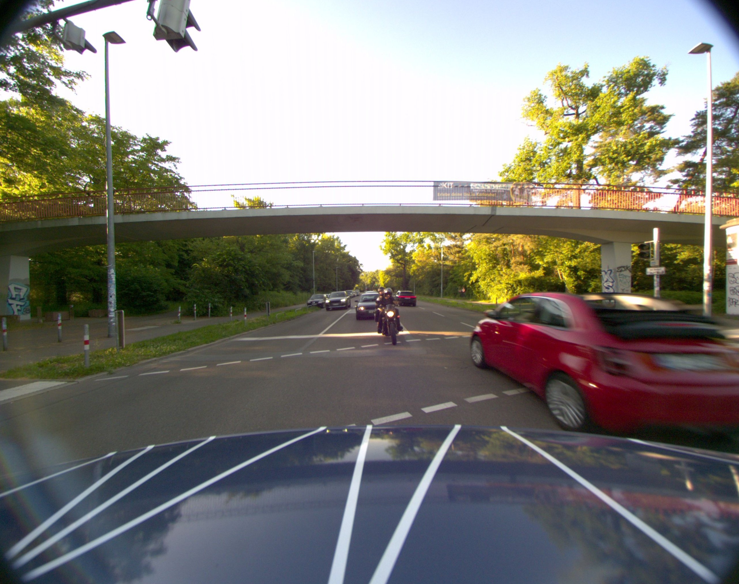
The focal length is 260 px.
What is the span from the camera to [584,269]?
24.8 m

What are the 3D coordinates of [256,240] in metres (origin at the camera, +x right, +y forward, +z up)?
(-10.09, 23.45, 4.61)

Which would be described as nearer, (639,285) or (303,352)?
(303,352)

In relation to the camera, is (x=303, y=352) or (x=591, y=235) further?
(x=591, y=235)

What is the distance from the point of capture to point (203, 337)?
10.2 m

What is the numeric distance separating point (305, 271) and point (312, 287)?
324cm

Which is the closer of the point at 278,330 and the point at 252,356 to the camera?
the point at 252,356

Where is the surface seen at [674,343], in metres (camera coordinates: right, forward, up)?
(2.19, 1.87, -0.37)

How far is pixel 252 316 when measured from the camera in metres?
18.4

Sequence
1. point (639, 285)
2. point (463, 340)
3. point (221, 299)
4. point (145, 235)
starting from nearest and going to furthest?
point (463, 340) < point (145, 235) < point (221, 299) < point (639, 285)

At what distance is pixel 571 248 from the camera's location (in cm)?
2355

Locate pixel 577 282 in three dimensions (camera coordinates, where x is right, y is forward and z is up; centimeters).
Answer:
(1845, 2313, 79)

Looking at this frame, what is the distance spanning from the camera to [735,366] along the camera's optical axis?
5.04ft

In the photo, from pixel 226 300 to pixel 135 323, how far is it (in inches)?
203

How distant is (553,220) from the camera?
44.0 feet

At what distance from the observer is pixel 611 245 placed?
14836mm

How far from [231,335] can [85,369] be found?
4.88 m

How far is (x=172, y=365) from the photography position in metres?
6.69

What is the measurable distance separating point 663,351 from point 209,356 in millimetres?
8876

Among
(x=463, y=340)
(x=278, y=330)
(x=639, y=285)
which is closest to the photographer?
(x=463, y=340)

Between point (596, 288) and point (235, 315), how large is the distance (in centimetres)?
2997

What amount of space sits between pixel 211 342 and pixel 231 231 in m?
7.95

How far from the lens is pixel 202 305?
16629 mm
